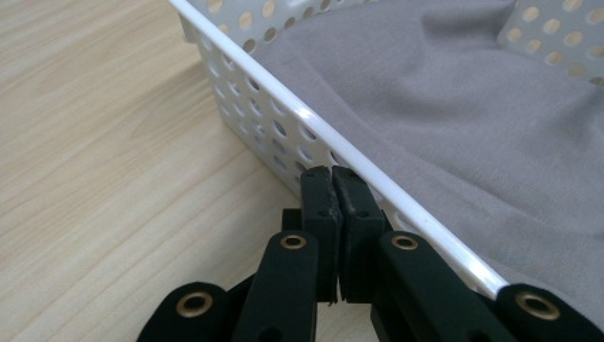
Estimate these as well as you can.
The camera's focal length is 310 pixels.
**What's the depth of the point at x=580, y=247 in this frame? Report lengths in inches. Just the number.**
6.1

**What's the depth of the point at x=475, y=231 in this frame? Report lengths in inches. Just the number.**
6.1

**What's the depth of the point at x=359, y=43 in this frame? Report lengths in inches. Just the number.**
7.7

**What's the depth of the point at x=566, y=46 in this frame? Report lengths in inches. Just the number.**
7.9

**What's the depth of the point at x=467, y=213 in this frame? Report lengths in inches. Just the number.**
6.3

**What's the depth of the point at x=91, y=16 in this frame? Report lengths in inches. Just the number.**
9.0

